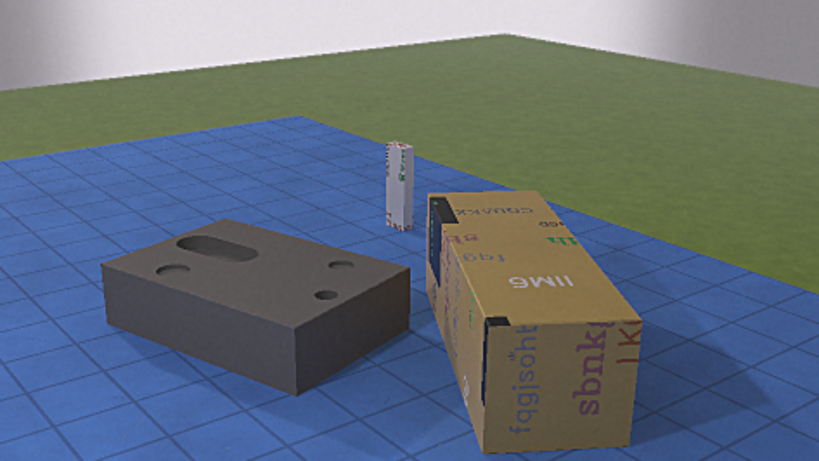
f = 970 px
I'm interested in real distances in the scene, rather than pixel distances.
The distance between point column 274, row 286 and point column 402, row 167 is 23.9 cm.
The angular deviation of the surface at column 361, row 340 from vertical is 0 degrees.
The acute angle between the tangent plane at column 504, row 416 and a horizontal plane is 90 degrees.
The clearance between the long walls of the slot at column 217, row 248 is 2.8 cm.
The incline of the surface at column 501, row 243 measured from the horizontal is 0 degrees.
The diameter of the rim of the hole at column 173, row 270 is 2.2 cm.
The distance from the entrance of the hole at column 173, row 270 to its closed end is 0.3 cm.
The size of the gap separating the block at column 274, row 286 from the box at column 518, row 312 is 1.9 cm.
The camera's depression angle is 20 degrees.
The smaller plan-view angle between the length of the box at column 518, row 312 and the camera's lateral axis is 83 degrees.
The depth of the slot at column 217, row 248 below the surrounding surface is 1.0 cm.
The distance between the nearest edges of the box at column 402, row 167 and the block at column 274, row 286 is 15.3 cm.
